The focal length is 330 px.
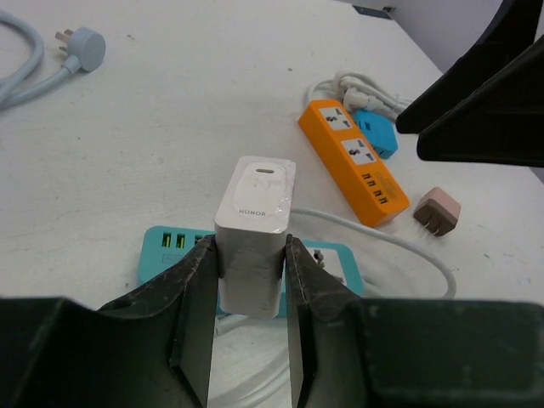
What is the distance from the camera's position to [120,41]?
0.369m

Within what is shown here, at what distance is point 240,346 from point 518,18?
27.7 cm

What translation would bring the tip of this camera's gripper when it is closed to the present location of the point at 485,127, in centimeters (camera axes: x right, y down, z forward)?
(11.0, -5.5, 0.8)

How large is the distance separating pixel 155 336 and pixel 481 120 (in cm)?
16.8

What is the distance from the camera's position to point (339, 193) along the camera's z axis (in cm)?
36.6

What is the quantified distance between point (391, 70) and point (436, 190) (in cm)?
29.4

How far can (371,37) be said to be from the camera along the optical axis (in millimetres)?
630

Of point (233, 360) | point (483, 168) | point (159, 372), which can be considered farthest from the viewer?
point (483, 168)

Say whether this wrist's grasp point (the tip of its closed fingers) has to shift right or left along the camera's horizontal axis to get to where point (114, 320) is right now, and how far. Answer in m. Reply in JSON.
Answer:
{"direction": "left", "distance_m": 0.017}

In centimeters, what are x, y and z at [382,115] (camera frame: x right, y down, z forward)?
(16.8, -13.2, 47.7)

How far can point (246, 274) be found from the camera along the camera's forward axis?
14.0 cm

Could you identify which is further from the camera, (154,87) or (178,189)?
(154,87)

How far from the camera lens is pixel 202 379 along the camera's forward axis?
0.109 metres

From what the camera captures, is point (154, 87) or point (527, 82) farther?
point (154, 87)

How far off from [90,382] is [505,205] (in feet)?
1.874

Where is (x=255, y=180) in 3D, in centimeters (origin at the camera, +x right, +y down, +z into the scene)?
(-0.5, -1.2, 14.9)

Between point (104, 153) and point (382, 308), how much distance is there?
11.69 inches

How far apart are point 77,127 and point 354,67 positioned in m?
0.425

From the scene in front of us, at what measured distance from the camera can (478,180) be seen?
0.489 metres

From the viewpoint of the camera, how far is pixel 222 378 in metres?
0.226

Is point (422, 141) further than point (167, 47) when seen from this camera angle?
No

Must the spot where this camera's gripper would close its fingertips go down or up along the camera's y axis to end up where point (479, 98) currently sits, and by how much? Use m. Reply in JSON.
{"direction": "up", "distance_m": 0.067}

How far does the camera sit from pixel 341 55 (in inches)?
21.40

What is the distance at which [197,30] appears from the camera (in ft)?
1.425

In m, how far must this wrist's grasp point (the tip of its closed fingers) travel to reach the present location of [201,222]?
0.143

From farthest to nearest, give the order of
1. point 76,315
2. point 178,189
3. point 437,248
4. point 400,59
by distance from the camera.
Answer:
point 400,59, point 437,248, point 178,189, point 76,315

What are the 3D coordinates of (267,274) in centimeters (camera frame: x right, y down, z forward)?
(0.1, 2.8, 13.8)
